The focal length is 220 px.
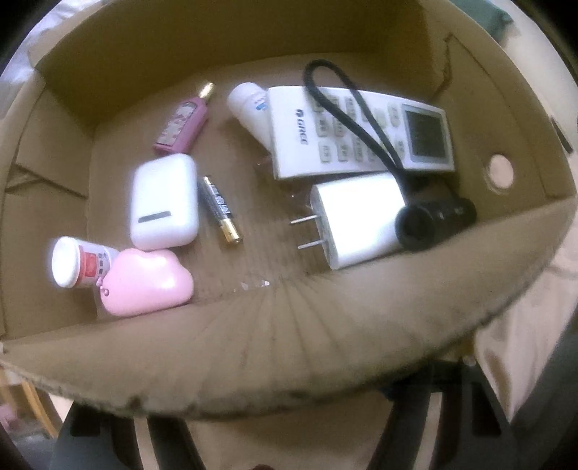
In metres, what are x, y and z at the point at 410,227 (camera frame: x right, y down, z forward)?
(0.048, -0.007, 0.077)

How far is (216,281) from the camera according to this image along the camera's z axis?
0.353 ft

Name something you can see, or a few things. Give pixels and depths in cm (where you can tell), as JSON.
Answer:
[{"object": "pink cloud-shaped case", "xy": [146, 282], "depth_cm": 9.7}, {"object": "battery", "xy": [220, 209], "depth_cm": 11.2}, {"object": "small white bottle", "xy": [77, 262]}, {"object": "white earbud case", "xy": [164, 202], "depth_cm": 9.9}, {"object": "white remote", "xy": [334, 133], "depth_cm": 8.3}, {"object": "white charger plug", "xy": [357, 220], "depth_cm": 8.6}]

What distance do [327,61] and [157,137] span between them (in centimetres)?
13.8

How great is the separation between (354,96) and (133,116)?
0.161m

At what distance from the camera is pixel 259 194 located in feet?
0.371

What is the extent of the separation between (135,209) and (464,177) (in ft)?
0.623

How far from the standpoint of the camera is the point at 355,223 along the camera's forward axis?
8.6 centimetres

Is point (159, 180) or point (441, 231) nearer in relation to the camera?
point (441, 231)

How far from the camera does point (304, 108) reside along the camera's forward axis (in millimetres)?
78

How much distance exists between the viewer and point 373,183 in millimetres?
88

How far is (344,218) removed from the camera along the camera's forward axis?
0.282 feet

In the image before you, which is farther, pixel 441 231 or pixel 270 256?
pixel 270 256

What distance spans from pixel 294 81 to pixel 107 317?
0.200 metres

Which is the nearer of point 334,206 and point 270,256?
point 334,206

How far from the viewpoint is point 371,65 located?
129 mm

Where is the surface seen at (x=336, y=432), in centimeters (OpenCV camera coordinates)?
(2.7, 10.3, 8.9)

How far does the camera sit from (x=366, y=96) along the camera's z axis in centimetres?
8.3
